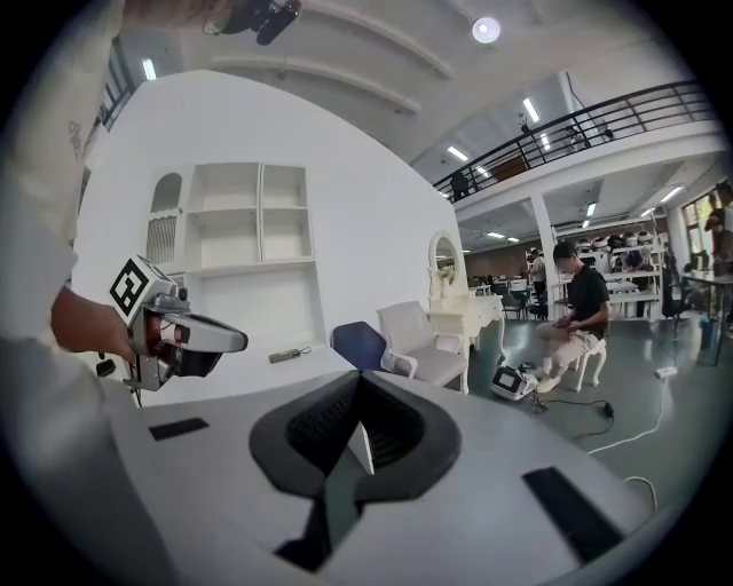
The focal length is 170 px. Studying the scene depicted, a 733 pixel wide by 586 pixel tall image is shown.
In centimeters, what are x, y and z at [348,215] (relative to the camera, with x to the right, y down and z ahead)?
(-12.0, -58.5, 132.8)

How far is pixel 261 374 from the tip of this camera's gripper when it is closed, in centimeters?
76.4

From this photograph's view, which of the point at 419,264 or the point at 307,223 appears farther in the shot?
the point at 419,264

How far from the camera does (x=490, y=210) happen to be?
3069mm

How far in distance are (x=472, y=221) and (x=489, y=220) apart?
563 mm

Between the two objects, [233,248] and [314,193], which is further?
[314,193]

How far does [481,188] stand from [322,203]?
13.008ft

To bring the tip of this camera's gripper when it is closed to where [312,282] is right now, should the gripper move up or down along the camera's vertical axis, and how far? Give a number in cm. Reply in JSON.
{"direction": "up", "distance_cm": 9.4}

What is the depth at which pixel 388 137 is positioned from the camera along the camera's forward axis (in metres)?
3.875

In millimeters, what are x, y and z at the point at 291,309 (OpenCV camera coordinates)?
(-482, 141, 1104)

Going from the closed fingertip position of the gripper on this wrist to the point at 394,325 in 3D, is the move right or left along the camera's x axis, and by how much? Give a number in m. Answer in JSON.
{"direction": "right", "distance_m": 0.261}

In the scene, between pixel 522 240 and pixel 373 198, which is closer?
pixel 373 198

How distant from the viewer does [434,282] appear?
5.711 feet

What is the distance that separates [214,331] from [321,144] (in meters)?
1.714

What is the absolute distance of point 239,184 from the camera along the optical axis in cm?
94.7

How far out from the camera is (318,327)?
109.8cm

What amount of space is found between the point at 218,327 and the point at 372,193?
159.8 cm

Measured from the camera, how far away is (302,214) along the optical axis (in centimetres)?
100.8

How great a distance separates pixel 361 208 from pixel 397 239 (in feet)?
1.447

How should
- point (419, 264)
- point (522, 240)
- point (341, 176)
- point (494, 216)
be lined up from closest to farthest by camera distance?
1. point (341, 176)
2. point (419, 264)
3. point (494, 216)
4. point (522, 240)

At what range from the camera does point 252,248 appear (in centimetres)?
99.7

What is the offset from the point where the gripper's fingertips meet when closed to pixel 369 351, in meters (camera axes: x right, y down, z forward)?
(0.049, 0.419, 1.135)

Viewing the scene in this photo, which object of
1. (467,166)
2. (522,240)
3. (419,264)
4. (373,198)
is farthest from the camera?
(522,240)

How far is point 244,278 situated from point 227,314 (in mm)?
248

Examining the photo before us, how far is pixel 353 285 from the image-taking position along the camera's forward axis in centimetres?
131.8

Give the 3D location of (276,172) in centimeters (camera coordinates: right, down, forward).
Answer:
(-55.8, -74.8, 92.2)

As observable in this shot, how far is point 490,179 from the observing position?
2.856 m
